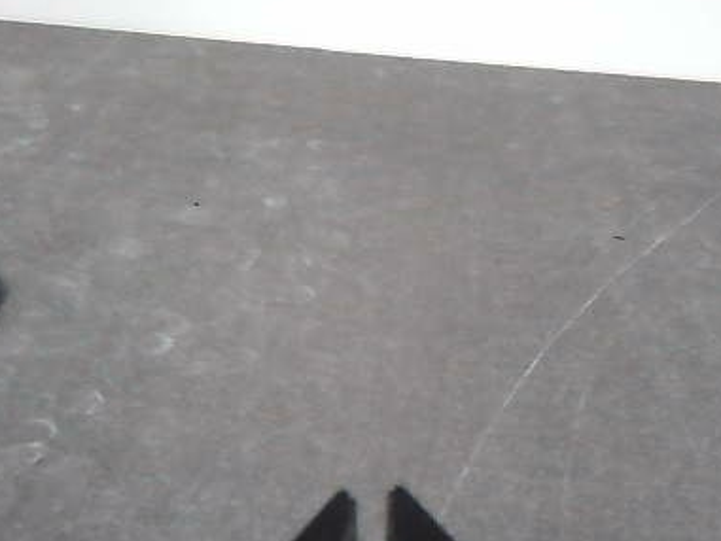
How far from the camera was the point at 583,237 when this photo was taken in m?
0.466

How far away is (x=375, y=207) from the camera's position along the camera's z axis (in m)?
0.477

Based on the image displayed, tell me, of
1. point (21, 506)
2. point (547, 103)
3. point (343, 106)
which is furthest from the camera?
point (547, 103)

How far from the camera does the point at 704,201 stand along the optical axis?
51.9 centimetres

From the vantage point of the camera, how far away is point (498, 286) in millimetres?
414

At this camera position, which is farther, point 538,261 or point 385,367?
point 538,261

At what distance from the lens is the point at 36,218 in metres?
0.432

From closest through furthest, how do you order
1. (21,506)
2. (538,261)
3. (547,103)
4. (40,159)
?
(21,506), (538,261), (40,159), (547,103)

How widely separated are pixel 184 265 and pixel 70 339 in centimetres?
7.3

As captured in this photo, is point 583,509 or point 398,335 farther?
point 398,335

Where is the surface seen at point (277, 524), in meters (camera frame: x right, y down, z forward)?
(-0.027, 0.082, 0.272)

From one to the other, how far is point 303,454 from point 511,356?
11.0 cm

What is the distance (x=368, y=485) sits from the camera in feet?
0.954

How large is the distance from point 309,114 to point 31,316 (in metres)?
0.282

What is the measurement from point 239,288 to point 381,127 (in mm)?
226

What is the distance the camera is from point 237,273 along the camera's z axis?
1.327 feet

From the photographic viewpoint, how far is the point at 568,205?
1.633ft

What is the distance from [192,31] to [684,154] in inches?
15.69

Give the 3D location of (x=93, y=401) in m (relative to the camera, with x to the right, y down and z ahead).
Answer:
(-0.099, 0.049, 0.316)

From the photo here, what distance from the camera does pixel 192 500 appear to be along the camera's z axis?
279 millimetres

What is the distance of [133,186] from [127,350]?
154 mm

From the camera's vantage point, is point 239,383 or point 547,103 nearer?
point 239,383

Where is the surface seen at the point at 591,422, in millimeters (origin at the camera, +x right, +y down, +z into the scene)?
(90, 60, 330)
